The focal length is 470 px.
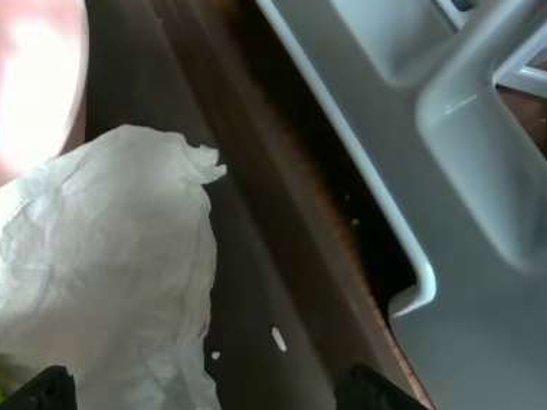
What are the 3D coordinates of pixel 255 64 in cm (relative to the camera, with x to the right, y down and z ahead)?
(-0.7, -4.7, 15.8)

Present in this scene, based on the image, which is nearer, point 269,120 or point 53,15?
point 53,15

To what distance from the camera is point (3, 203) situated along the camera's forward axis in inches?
2.77

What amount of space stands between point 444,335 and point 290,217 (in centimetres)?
5.2

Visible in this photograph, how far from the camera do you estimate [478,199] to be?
93 mm

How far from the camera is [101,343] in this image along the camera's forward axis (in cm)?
9.8

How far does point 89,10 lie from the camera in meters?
0.158

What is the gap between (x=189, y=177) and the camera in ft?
0.307

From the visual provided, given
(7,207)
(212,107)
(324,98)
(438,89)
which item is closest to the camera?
(7,207)

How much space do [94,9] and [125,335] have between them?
0.117 meters

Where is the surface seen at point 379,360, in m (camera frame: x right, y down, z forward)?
(0.029, 0.044, 0.135)

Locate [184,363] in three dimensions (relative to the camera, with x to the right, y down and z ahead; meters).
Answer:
(-0.022, 0.039, 0.112)

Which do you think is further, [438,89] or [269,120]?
[269,120]

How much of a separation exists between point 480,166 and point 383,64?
2.7cm

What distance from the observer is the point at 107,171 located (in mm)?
82

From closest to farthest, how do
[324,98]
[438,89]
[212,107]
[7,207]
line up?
[7,207]
[438,89]
[324,98]
[212,107]

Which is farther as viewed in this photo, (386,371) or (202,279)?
(386,371)

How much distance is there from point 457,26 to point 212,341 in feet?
0.310

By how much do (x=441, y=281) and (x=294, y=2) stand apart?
0.074 metres

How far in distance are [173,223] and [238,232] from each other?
0.045 meters

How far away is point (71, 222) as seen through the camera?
8.1 centimetres

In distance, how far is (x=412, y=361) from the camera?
5.26 inches

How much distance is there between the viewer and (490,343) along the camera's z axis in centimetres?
10.4
